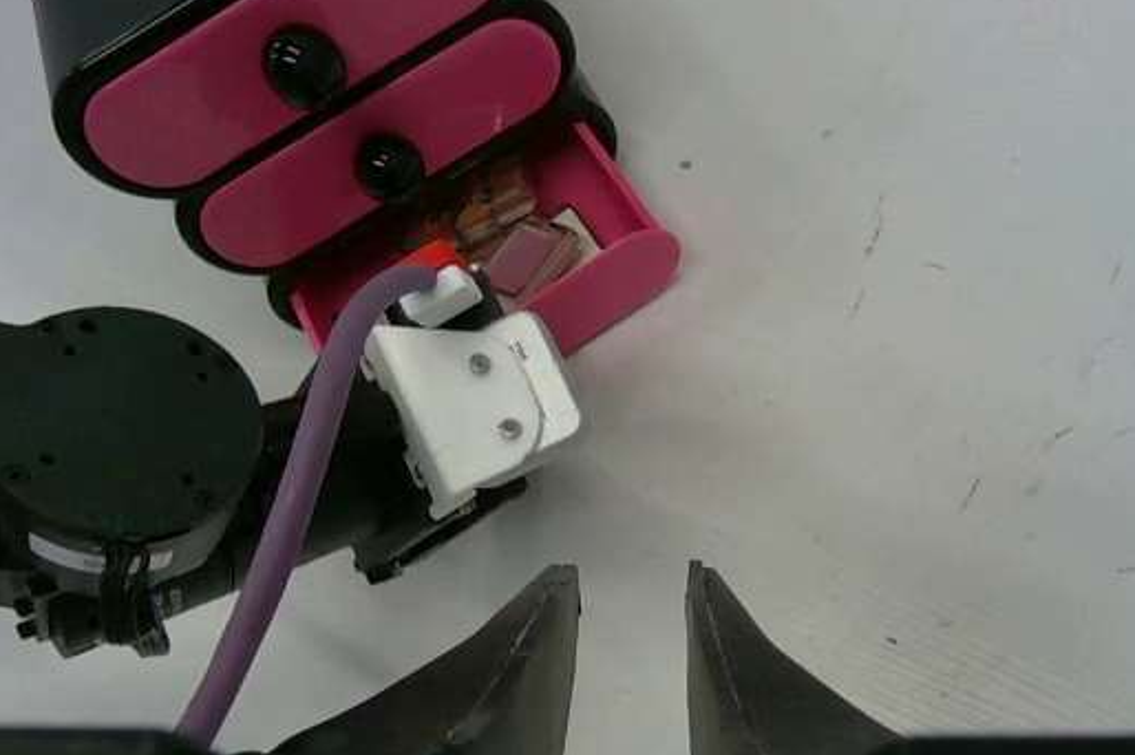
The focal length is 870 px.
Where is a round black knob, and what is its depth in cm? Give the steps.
Pixel: (305, 69)
Edges: (271, 87), (334, 45)
Span in the image = √((334 - 271)² + (87 - 45)²) = 76 px
Actual span ≈ 2.8 cm
Depth = focal length × actual span / span in the image = 870 × 2.8 / 76 = 32.1 cm
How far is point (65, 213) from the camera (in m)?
0.58
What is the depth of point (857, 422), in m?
0.38
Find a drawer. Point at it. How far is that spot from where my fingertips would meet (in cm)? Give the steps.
Where the fingertips would meet: pixel (630, 588), depth ≈ 14.9 cm
Drawer: pixel (482, 87), depth ≈ 37.7 cm
Forward = object depth - fingertip depth = 37.7 - 14.9 = 22.8 cm
Right of the fingertips ≈ -7.5 cm
Down from the fingertips ≈ -19.4 cm
Distance = √(forward² + right² + down²) = √(22.8² + (-7.5)² + (-19.4)²) = 30.9 cm
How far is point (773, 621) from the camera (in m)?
0.36
